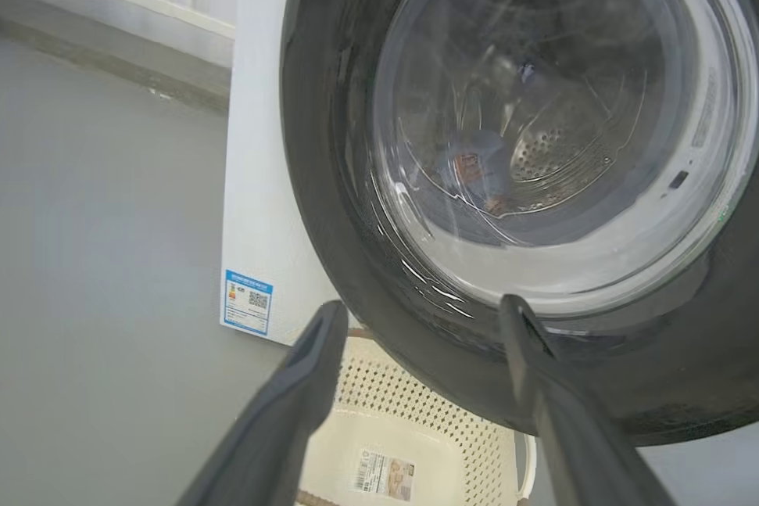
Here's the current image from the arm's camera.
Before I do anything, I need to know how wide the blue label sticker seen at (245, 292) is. I'd estimate 6.6cm.
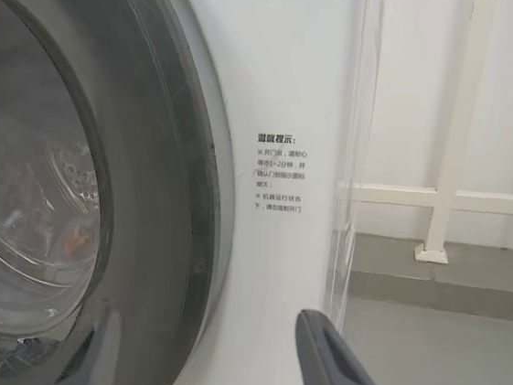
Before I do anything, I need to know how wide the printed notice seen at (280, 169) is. I'd estimate 3.0cm.
